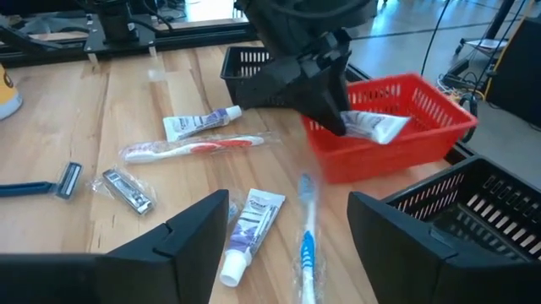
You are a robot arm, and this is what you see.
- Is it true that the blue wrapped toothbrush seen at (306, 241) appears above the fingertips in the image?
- No.
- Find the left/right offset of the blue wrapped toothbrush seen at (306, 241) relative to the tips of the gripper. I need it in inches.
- Close to 0.8 in to the right.
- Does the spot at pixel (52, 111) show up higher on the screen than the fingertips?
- Yes.
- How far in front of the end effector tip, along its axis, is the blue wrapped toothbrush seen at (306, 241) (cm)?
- Something like 9.5 cm.
